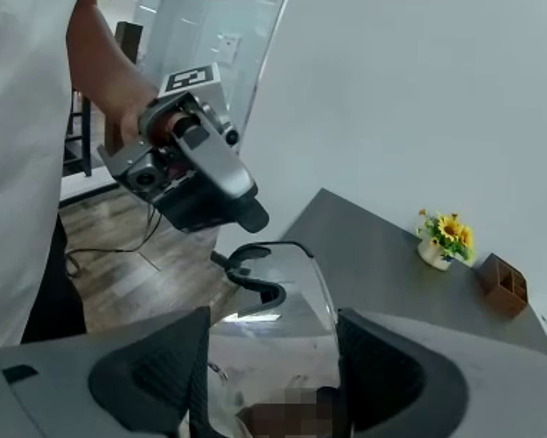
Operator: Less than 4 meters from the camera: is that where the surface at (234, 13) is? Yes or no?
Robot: yes
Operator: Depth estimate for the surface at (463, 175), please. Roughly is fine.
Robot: The range from the camera to the surface at (463, 175) is 0.63 meters.
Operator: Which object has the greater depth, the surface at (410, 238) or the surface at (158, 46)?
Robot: Checking the surface at (410, 238) against the surface at (158, 46), the farther from the camera turns out to be the surface at (158, 46).
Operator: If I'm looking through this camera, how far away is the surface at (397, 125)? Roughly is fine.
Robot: Judging by eye, the surface at (397, 125) is 0.68 meters from the camera.
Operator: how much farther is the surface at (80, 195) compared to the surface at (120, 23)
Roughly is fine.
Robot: The additional distance from the camera to the surface at (80, 195), beyond the surface at (120, 23), is 0.35 meters.
